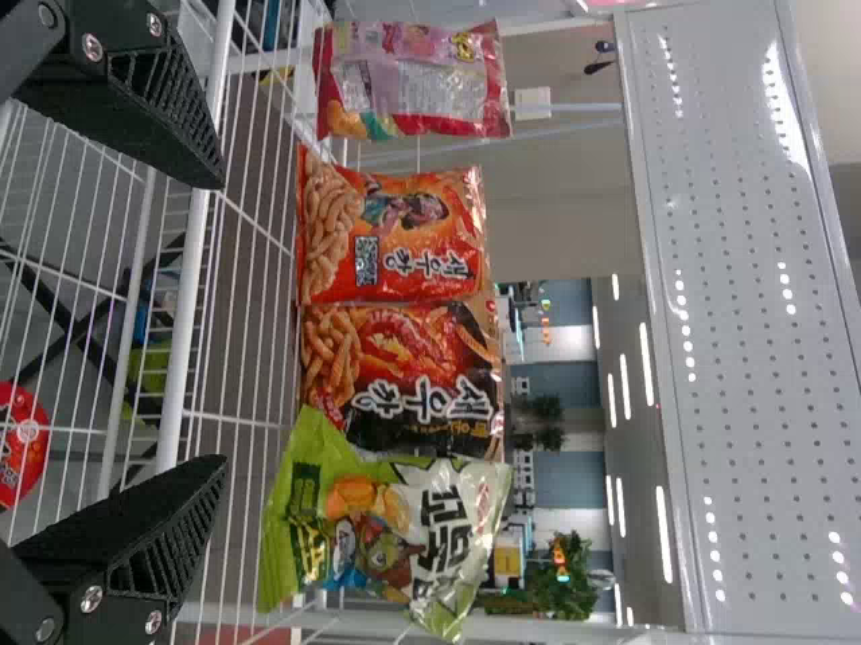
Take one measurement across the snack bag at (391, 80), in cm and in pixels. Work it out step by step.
Real size: about 21.3 cm
Endpoints: (318, 81), (505, 80)
Size in pixels = sqrt((505 - 318)^2 + (81 - 80)^2) = 187 px
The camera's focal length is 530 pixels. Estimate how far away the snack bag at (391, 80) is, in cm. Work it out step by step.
Depth = focal length * real size / size in pixels = 530 * 21.3 / 187 = 60.4 cm
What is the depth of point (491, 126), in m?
0.599
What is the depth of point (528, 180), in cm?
170.8
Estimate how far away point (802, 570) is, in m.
0.456
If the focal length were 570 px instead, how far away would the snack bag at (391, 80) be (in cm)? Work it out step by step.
Depth = focal length * real size / size in pixels = 570 * 21.3 / 187 = 64.9 cm
